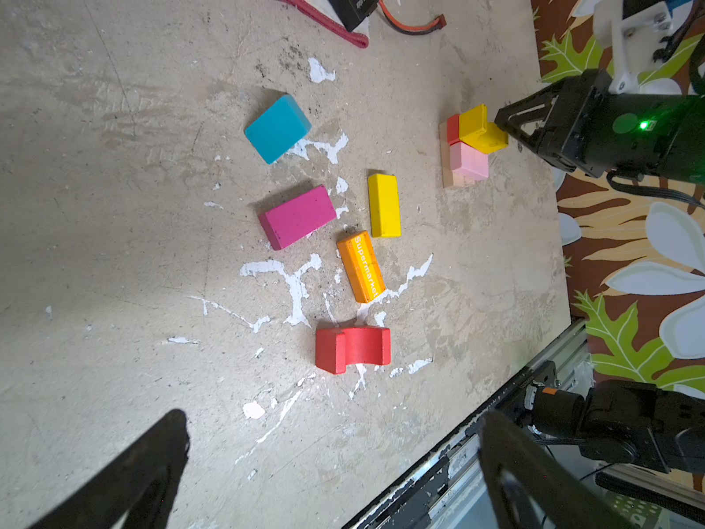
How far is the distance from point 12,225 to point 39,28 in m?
0.103

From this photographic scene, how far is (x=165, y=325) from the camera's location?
0.607 ft

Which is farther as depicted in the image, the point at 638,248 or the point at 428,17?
the point at 638,248

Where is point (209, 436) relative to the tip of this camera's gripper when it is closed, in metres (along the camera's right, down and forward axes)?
(-0.092, 0.060, 0.105)

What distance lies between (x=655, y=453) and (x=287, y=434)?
0.410 m

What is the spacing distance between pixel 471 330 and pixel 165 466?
389mm

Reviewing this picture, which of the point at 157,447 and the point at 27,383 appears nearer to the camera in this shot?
the point at 157,447

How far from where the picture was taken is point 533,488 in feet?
0.246

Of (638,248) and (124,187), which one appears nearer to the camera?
(124,187)

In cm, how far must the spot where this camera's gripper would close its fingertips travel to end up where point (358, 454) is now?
21.8

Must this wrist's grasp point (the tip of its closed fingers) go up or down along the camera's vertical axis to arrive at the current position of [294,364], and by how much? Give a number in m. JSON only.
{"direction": "down", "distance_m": 0.027}

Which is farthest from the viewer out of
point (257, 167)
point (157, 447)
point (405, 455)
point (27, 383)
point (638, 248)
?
point (638, 248)

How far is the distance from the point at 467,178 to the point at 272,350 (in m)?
0.311

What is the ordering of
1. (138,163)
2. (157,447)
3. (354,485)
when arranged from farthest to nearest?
(354,485) → (138,163) → (157,447)

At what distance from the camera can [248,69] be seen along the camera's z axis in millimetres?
228

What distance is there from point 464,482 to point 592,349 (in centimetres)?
48.0

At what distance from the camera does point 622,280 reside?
61.8 centimetres

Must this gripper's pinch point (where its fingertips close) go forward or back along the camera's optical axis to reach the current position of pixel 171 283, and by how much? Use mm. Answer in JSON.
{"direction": "forward", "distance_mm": 94}

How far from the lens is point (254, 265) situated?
22.4 centimetres

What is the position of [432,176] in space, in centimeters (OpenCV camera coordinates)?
(9.6, -10.0, 36.9)

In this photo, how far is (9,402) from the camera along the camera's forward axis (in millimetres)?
140

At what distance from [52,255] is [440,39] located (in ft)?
1.504

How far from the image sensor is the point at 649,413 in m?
0.364

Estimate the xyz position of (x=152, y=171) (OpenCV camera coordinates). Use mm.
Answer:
(-129, -56, 184)

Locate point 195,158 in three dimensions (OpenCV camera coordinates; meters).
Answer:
(-0.110, -0.069, 0.200)

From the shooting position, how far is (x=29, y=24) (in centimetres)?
15.0

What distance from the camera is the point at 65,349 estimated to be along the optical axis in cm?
15.4
